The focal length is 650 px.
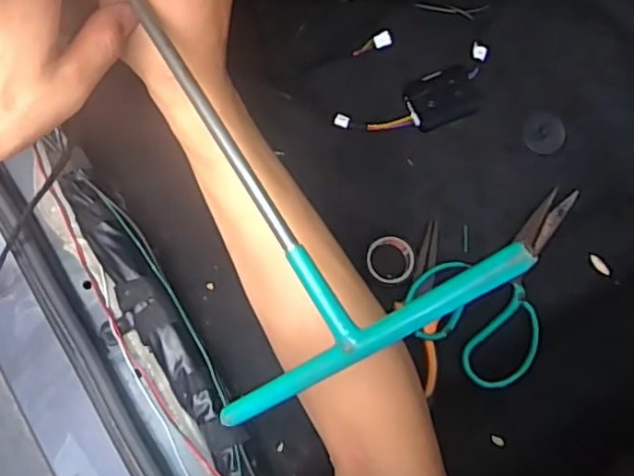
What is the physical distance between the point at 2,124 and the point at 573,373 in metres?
0.496

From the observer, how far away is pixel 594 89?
0.684 meters

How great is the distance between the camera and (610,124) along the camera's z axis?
674mm

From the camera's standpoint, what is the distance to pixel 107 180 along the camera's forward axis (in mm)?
617

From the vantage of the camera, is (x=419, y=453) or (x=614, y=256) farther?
(x=614, y=256)

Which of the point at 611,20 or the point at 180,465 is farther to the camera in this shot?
the point at 611,20

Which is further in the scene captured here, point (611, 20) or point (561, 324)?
point (611, 20)

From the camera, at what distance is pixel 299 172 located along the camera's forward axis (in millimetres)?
631

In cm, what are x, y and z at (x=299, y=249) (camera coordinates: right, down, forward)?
(-0.9, 0.5, 29.4)

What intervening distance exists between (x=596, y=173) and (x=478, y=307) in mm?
191

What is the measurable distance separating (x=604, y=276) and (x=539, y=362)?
0.379 feet

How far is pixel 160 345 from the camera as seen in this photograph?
20.67 inches

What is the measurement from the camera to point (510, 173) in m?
0.660

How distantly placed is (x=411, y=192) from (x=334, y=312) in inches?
14.41

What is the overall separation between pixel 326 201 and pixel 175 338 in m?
0.200

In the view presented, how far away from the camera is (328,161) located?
2.093 ft

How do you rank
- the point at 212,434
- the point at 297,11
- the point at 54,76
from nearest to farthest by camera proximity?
the point at 54,76
the point at 212,434
the point at 297,11

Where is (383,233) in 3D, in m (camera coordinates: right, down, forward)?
(0.061, -0.004, 0.624)

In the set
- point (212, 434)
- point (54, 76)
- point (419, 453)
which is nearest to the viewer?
point (54, 76)

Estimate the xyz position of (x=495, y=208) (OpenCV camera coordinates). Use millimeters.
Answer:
(170, -28, 653)

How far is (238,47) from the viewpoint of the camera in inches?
25.29

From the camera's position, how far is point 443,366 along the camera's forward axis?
0.582m

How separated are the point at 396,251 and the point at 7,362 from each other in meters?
0.366
